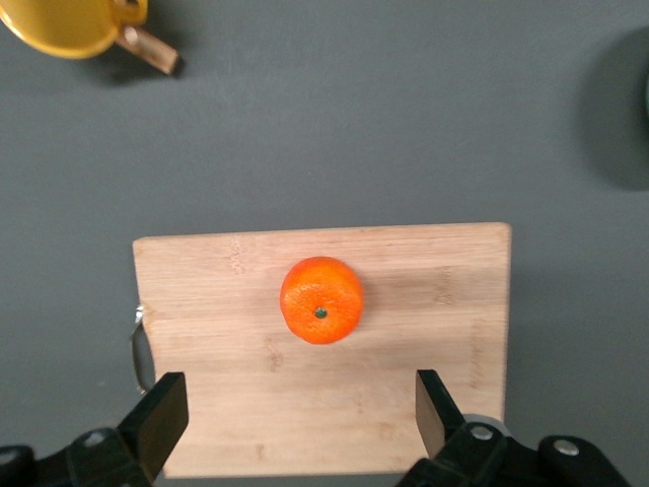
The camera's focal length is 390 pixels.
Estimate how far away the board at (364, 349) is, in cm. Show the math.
Physical size ≈ 32.7 cm
Endpoints: (153, 359), (506, 344)
Size in the image = √((506 − 153)² + (359 − 344)²) = 353 px
Distance = focal length × physical size ÷ size in the image = 390 × 32.7 ÷ 353 = 36.1 cm
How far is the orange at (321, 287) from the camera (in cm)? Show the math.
Physical size ≈ 6.9 cm
Endpoints: (321, 257), (321, 343)
Size in the image = 343 − 257 = 86 px
Distance = focal length × physical size ÷ size in the image = 390 × 6.9 ÷ 86 = 31.3 cm
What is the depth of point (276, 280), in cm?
35.1
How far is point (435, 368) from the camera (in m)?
0.36
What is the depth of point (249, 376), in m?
0.37
